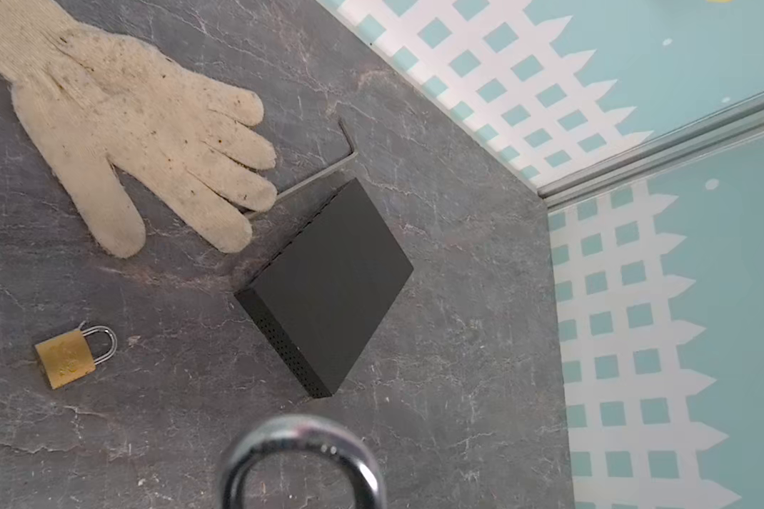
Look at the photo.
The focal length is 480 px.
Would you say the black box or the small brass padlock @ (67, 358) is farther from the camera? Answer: the black box
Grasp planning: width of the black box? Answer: 10.0 centimetres
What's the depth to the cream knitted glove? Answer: 31.3 centimetres
